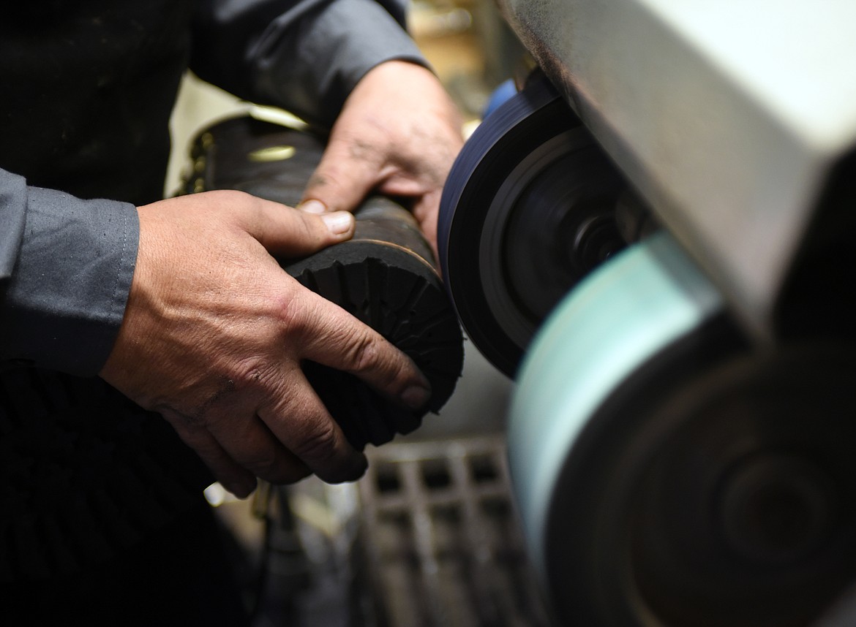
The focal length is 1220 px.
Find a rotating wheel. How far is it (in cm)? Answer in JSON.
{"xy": [523, 219], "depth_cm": 67.8}
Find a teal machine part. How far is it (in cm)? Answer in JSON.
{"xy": [595, 362], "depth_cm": 50.4}
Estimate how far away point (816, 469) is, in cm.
51.2
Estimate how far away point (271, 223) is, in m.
0.642
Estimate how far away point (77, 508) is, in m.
0.677
